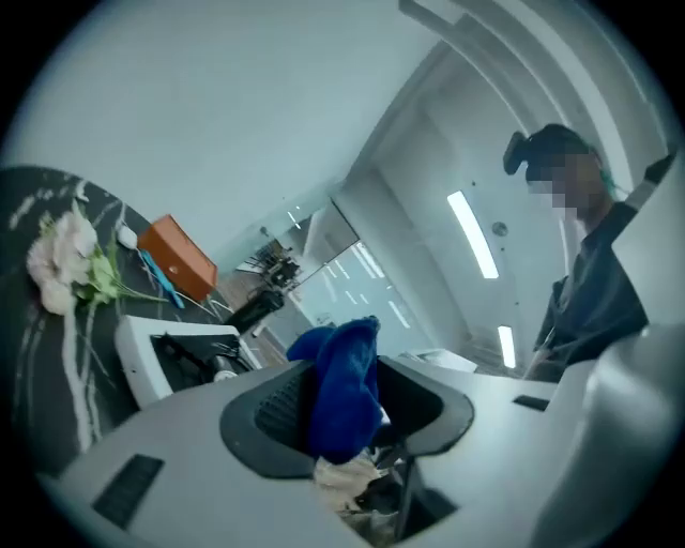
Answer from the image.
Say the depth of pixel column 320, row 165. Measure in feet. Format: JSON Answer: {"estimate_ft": 5.2}
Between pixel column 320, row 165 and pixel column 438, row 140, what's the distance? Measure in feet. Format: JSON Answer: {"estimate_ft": 5.2}
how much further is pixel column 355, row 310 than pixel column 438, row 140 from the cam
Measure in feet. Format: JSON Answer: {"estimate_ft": 4.2}
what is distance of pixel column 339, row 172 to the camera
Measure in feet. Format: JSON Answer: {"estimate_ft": 6.6}
